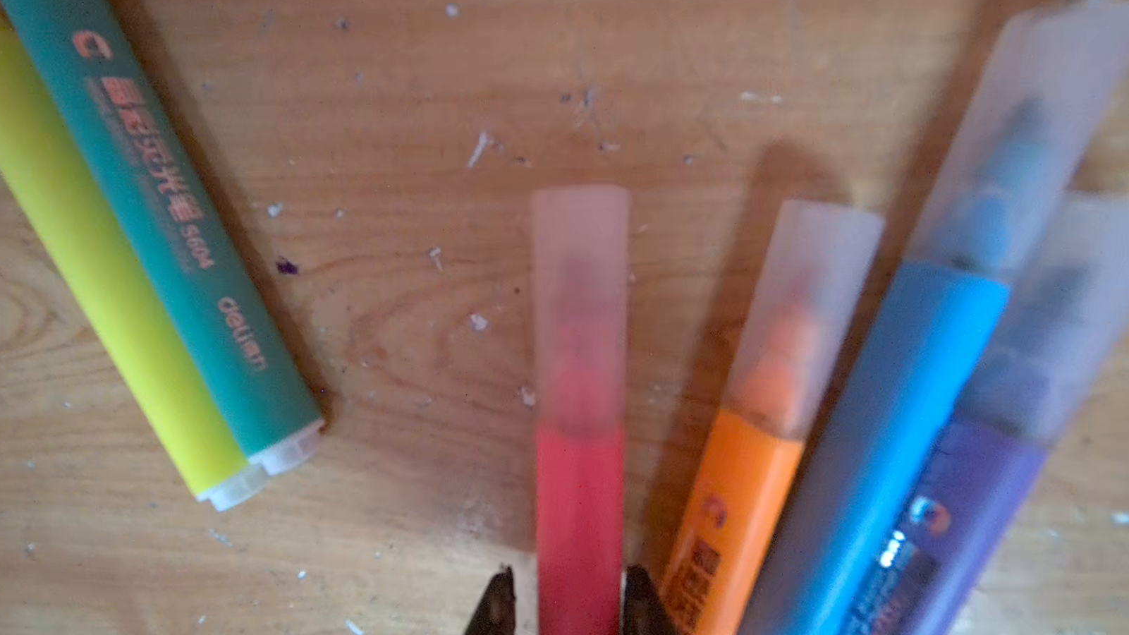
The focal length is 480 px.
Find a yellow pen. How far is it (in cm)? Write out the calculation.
Location: (60, 184)
Edge pixels: (35, 230), (100, 191)
Size in the image = √((100 - 35)² + (230 - 191)²) = 76 px
Actual size ≈ 1.4 cm
Distance = focal length × actual size / size in the image = 480 × 1.4 / 76 = 8.8 cm
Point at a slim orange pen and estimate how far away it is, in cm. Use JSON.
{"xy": [826, 237], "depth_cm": 7.6}
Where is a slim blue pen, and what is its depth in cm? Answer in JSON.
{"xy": [1061, 54], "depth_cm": 6.8}
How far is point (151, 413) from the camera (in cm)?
9.8
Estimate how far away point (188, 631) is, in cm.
12.7
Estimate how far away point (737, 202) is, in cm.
8.6
